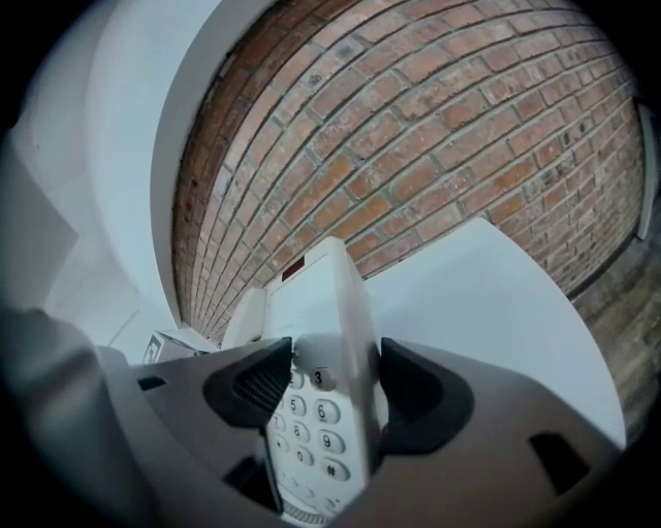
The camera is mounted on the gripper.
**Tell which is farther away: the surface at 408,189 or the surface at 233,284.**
The surface at 233,284 is deeper.

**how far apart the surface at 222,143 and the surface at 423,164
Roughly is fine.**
Best guess: 51 centimeters.

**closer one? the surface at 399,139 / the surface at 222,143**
The surface at 399,139, it seems.

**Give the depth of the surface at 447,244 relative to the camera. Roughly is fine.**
Looks like 31 centimeters.

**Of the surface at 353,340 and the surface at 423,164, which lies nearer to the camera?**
That would be the surface at 353,340.

